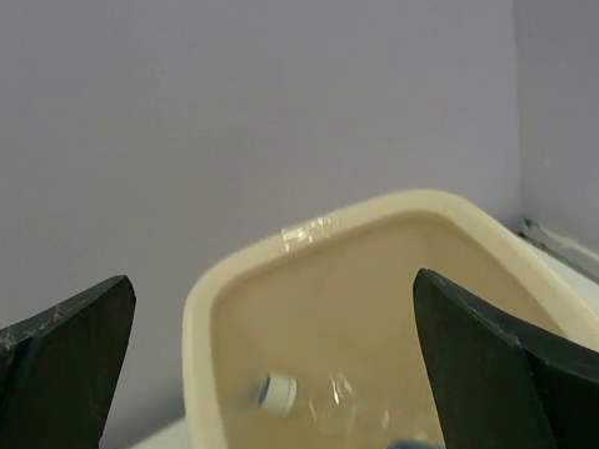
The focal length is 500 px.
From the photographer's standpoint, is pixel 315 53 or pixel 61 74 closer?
pixel 61 74

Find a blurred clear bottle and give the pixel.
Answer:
[338, 400]

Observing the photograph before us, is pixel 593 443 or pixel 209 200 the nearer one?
pixel 593 443

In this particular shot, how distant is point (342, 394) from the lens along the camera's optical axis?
0.413 m

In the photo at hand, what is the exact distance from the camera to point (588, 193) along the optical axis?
576mm

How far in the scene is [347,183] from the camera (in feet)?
1.841

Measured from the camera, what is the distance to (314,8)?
0.463 meters

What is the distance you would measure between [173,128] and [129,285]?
0.333 m

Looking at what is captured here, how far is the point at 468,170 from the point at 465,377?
560 millimetres

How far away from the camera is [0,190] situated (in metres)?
0.418

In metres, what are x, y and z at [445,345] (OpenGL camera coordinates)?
(0.035, -0.029, -0.120)

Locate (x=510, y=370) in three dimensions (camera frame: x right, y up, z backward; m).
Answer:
(0.036, -0.025, -0.085)

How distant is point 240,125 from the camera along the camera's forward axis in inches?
19.01

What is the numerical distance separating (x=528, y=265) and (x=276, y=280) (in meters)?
0.161

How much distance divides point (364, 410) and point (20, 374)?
37.3 centimetres

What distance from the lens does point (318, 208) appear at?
0.560m

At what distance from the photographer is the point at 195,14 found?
423 mm
